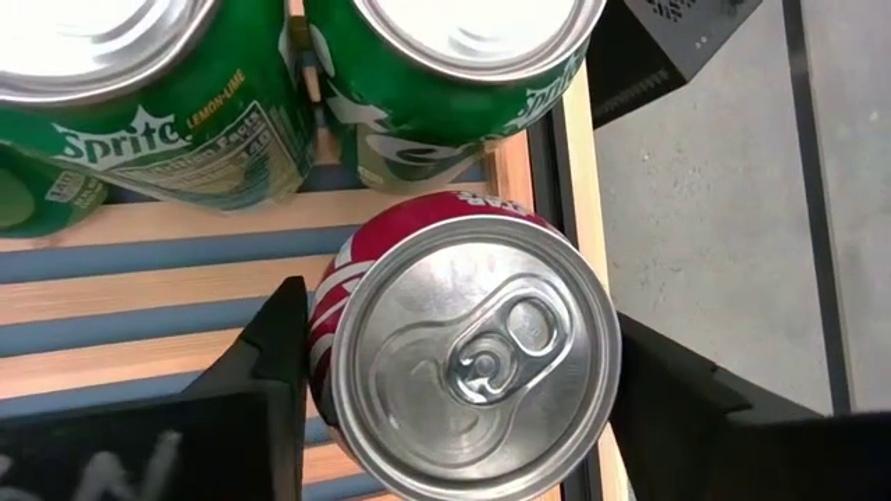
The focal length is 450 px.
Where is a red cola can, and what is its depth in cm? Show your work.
Location: (465, 348)
Opposite edges: (311, 346), (620, 346)
Apparent span = 620 - 311 = 309 px
True span ≈ 5.7 cm
Distance from the camera = focal length × true span / apparent span = 450 × 5.7 / 309 = 8.3 cm
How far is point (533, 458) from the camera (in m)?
0.083
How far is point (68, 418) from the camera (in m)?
0.039
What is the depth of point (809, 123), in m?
1.262
